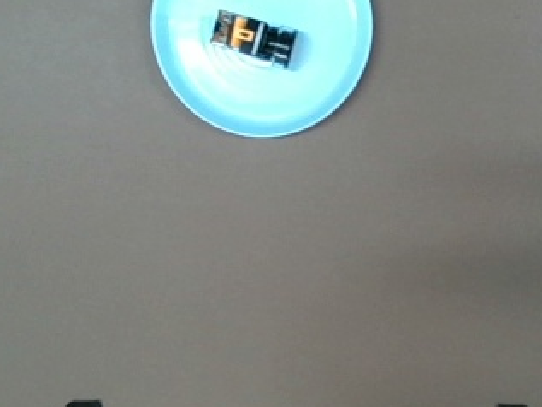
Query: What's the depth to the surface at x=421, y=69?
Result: Seen from the camera, the surface at x=421, y=69 lies at a depth of 22.3 in.
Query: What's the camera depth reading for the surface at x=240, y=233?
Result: Judging by eye, the surface at x=240, y=233 is 23.9 in from the camera.
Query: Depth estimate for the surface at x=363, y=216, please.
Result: The surface at x=363, y=216 lies at roughly 23.3 in from the camera.
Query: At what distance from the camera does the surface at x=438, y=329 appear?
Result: Judging by eye, the surface at x=438, y=329 is 23.7 in from the camera.
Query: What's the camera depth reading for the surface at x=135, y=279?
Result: From the viewpoint of this photo, the surface at x=135, y=279 is 24.5 in away.
